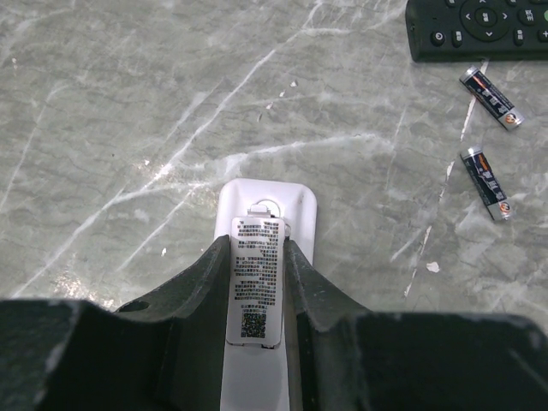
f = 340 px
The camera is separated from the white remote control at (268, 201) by 16cm.
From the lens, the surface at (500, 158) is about 19cm away.
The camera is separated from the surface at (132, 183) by 18cm.
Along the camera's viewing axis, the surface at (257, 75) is 20cm out.
